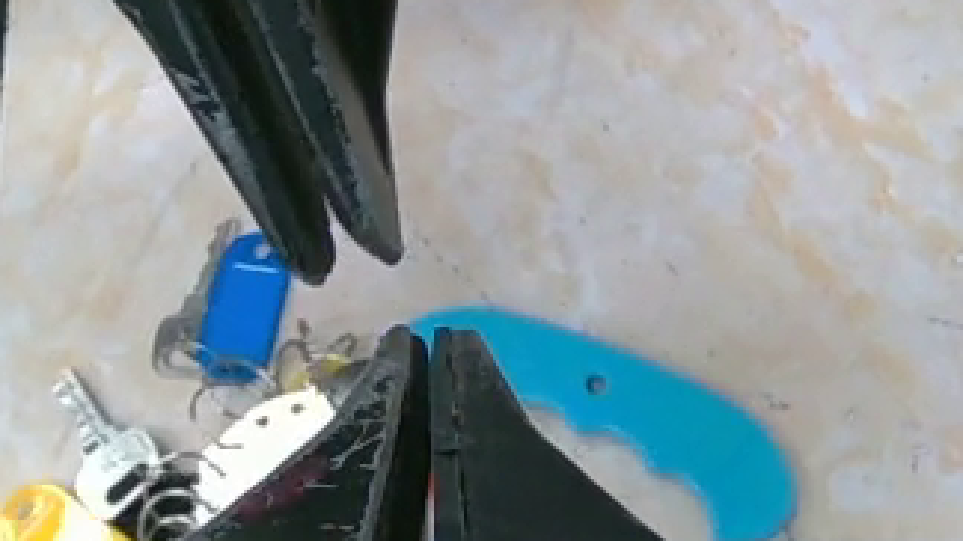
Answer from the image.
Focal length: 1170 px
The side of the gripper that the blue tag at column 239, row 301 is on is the left.
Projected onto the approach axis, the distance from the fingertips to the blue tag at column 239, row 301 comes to 12.1 cm.
